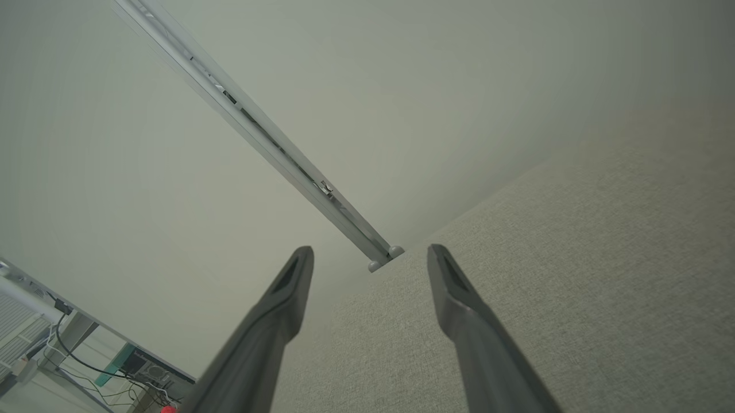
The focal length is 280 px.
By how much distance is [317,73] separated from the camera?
57.8 centimetres

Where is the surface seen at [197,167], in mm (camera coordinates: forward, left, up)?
(691, 419, 153)

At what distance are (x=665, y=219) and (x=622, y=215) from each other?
0.103 feet

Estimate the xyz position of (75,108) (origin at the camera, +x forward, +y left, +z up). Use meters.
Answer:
(0.630, 0.685, 0.284)

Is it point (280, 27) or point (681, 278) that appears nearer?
point (681, 278)

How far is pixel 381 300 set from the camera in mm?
398

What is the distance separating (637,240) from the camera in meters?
0.218

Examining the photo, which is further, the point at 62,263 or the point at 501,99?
the point at 62,263

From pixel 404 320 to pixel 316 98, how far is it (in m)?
0.499

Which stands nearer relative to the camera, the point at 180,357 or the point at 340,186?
the point at 340,186

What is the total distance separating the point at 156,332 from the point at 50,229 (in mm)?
465

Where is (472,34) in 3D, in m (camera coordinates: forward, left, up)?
(0.524, -0.197, 0.367)

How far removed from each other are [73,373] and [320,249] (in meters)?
1.741

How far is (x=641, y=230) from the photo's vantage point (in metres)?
0.221

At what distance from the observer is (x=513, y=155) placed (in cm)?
63.0

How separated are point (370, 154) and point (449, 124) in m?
0.184

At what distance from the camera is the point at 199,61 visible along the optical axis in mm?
581

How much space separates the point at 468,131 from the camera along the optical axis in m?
0.613

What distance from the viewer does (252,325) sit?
2.84 inches

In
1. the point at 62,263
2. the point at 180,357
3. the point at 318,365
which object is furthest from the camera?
the point at 180,357

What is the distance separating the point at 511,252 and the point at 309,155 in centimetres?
51.1

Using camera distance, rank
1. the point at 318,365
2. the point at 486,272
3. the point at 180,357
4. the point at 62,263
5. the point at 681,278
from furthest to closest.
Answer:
the point at 180,357
the point at 62,263
the point at 318,365
the point at 486,272
the point at 681,278

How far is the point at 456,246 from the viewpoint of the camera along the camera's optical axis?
1.231 feet
